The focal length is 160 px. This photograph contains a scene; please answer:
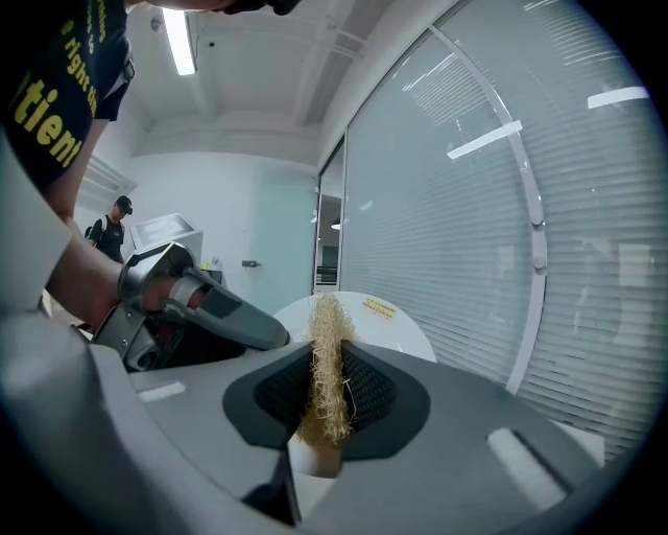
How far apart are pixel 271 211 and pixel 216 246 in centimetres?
80.9

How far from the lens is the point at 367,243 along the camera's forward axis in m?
0.895

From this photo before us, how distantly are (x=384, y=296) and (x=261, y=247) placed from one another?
162.8 centimetres

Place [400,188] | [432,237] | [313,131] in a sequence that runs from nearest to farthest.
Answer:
1. [432,237]
2. [400,188]
3. [313,131]

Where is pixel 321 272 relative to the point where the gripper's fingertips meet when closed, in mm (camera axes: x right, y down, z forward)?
(-131, 64, 2051)

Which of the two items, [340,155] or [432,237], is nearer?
[432,237]

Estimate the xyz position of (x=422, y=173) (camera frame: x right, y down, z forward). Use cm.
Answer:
(36.5, -36.3, 53.7)

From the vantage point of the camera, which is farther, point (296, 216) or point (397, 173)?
point (296, 216)

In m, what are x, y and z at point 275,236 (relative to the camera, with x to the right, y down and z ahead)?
(-0.718, -0.341, 1.909)

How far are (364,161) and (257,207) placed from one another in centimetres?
145.3

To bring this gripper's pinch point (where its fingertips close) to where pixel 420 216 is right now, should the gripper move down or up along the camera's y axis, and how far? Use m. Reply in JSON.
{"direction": "up", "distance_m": 0.237}

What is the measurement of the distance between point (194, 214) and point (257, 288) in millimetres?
1232

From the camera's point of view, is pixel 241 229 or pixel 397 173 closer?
pixel 397 173

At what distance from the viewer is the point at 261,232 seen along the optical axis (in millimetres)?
1848

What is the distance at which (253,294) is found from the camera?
181.3cm

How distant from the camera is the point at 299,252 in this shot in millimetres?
2027

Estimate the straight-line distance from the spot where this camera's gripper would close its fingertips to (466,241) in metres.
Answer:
0.515

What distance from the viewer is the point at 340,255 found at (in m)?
1.230

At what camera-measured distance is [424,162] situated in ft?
1.710

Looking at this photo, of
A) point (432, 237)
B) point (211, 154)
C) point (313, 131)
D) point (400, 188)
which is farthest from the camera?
point (313, 131)

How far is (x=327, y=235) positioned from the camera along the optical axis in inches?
85.79

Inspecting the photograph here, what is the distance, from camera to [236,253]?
68.68 inches

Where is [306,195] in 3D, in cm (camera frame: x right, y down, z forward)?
(-35.2, -93.0, 205.2)

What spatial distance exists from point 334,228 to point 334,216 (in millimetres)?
172

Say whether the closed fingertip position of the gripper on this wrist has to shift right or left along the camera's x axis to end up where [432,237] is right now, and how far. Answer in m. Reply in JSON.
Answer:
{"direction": "right", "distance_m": 0.368}

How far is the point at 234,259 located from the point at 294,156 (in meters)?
1.676

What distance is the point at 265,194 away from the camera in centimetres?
185.4
